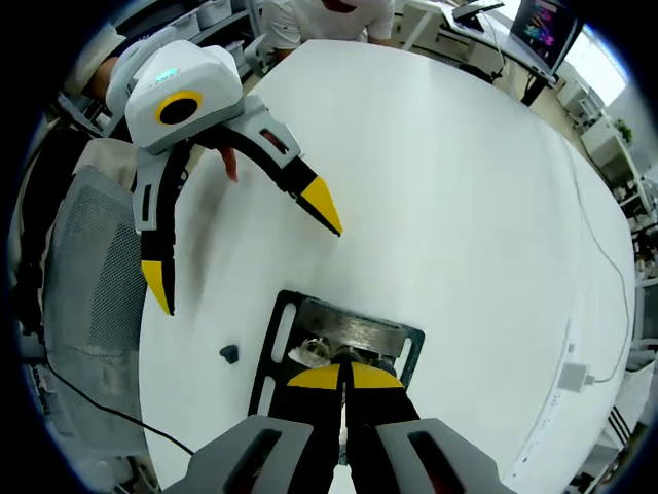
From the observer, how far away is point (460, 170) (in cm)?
21.5

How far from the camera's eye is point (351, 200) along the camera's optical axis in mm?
208

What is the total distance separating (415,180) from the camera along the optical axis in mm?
212

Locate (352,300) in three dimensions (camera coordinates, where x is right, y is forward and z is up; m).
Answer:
(0.010, 0.190, -0.033)

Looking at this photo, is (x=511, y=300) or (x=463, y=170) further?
(x=463, y=170)

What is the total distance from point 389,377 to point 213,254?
199mm

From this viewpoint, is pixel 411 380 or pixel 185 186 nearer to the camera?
pixel 411 380

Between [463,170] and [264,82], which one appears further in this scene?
[264,82]

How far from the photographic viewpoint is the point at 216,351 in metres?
0.181

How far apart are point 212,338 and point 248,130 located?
0.627 ft

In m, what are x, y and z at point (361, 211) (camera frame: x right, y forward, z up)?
(0.020, 0.205, 0.049)

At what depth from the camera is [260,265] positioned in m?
0.196

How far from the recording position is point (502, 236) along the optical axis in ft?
0.657

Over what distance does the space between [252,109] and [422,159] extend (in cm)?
18.5

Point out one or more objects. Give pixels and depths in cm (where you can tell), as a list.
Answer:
- grey mesh chair (97,297)
- black vise (280,339): 18.2 cm

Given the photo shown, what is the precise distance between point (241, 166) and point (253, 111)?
0.112 metres

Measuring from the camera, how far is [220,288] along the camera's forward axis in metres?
0.193

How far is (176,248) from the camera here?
0.661 feet
